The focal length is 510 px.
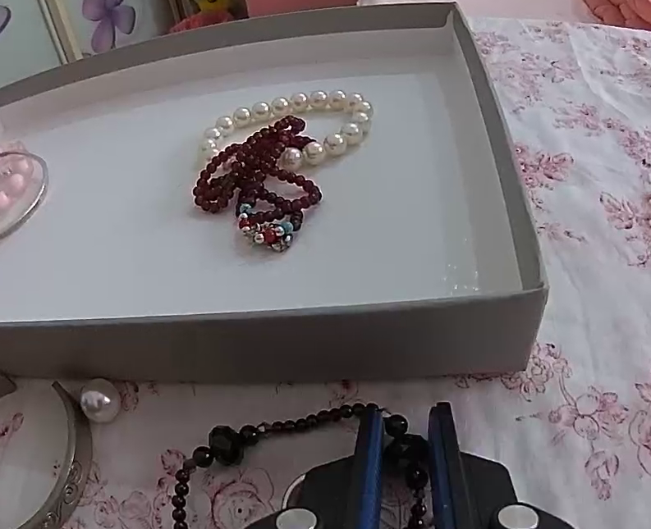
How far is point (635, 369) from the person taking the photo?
0.404ft

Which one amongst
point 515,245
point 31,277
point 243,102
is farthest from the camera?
point 243,102

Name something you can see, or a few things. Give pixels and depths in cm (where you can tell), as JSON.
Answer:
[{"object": "wide silver cuff", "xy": [14, 470], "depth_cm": 13.5}, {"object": "white pearl bracelet", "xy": [341, 108]}, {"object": "dark red bead string", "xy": [259, 182]}, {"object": "black bead bracelet", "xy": [276, 427]}, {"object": "grey tray", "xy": [194, 350], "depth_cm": 12.7}]

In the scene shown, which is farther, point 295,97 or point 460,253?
point 295,97

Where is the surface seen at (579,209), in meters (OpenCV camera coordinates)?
(0.093, -0.022, 0.170)

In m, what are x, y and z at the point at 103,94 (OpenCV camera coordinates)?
(-0.146, -0.109, 0.293)

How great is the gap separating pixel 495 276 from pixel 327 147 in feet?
0.304

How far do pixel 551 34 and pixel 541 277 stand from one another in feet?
0.834

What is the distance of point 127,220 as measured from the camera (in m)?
0.206

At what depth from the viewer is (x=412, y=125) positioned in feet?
0.713

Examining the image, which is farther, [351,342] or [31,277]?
[31,277]

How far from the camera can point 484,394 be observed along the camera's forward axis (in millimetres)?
128

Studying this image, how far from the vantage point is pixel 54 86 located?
0.970ft

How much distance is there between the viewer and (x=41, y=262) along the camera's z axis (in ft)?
0.657

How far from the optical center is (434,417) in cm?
10.7

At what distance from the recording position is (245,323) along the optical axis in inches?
4.59

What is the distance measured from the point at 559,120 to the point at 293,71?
0.472 feet

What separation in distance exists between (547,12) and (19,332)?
1277 millimetres
